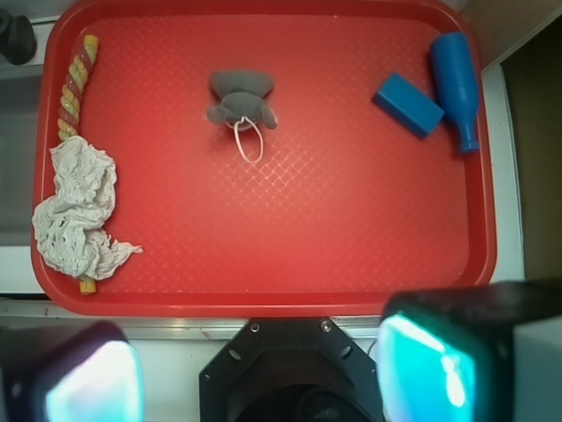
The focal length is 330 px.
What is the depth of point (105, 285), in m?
0.303
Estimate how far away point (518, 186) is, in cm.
32.3
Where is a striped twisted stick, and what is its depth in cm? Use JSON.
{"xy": [75, 84], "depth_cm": 30.7}
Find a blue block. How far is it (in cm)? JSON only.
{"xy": [409, 105], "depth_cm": 30.6}
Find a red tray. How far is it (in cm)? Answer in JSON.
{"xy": [259, 249], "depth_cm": 30.7}
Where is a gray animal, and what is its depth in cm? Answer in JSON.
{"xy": [241, 96], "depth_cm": 29.2}
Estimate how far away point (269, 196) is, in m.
0.311
